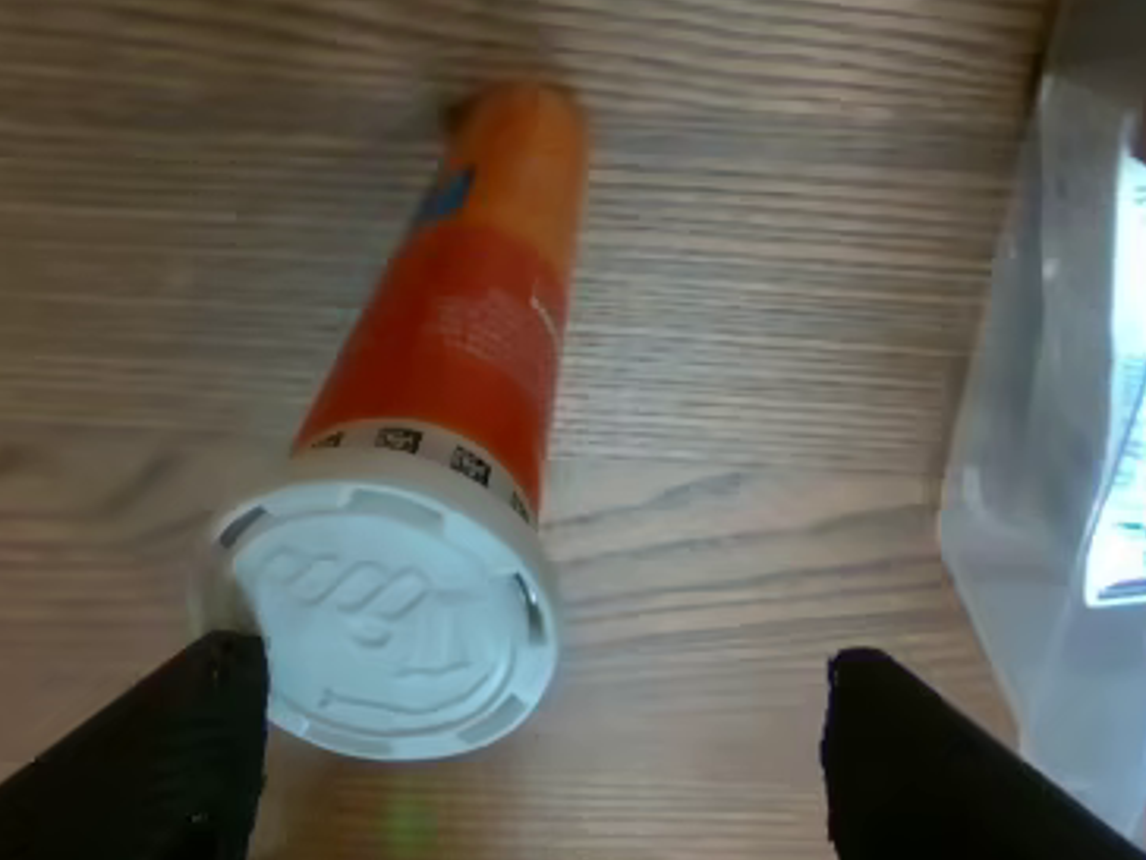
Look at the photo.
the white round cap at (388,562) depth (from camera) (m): 0.089
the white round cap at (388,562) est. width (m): 0.027
